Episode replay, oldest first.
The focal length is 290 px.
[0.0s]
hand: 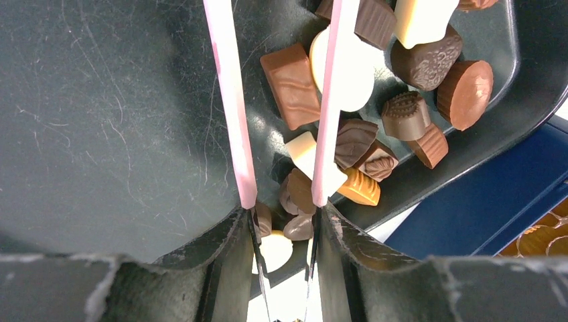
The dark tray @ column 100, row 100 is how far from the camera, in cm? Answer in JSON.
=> {"value_cm": 13.2}
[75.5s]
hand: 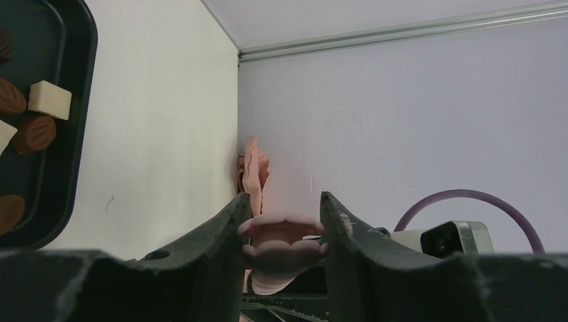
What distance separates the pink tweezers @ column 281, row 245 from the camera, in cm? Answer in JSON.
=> {"value_cm": 10.9}
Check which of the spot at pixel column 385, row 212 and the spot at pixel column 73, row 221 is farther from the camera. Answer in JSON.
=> {"value": "spot at pixel column 385, row 212"}
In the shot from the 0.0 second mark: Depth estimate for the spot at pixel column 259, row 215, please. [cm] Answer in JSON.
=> {"value_cm": 18.0}
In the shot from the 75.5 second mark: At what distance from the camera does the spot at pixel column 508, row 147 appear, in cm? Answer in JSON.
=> {"value_cm": 65.5}
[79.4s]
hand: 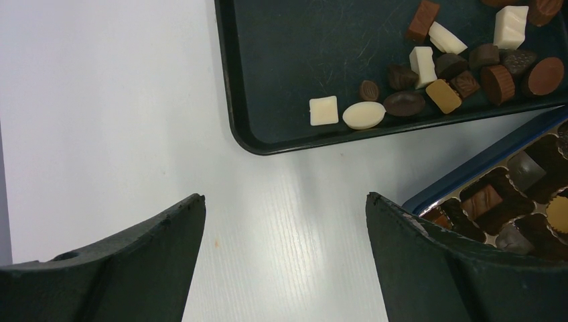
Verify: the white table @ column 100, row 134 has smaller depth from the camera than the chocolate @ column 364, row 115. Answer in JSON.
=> {"value": false}
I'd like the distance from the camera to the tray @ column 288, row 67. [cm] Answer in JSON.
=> {"value_cm": 31.5}
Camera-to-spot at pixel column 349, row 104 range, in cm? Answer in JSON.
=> {"value_cm": 29.9}
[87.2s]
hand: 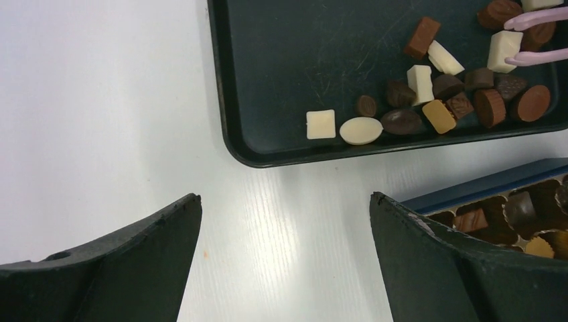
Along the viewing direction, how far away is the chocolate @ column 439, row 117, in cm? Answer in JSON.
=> {"value_cm": 27.1}
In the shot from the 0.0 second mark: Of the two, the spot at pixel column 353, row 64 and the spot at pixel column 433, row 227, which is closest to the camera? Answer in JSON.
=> {"value": "spot at pixel column 353, row 64"}
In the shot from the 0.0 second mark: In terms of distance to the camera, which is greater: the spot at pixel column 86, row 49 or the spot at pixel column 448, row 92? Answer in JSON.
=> {"value": "spot at pixel column 448, row 92"}
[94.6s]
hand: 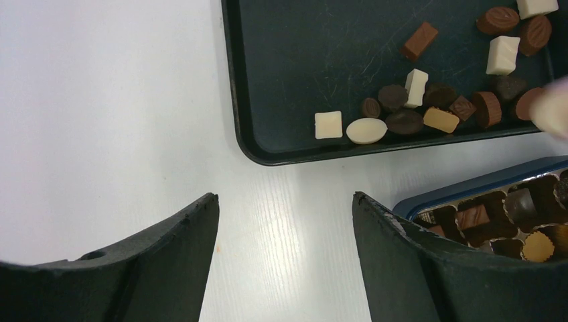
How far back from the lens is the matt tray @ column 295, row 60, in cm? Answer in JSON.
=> {"value_cm": 32.4}
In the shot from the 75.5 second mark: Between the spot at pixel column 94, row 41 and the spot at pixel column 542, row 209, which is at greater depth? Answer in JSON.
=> {"value": "spot at pixel column 542, row 209"}
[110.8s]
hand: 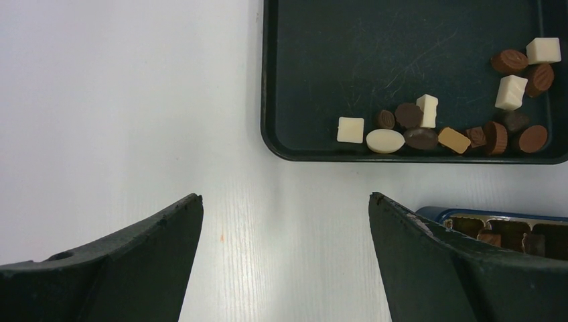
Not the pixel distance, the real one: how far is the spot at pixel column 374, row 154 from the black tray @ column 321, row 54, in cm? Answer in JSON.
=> {"value_cm": 13.3}
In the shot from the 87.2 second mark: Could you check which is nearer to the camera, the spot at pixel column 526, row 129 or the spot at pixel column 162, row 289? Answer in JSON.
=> {"value": "spot at pixel column 162, row 289"}
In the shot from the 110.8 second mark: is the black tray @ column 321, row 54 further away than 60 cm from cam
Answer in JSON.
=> {"value": false}
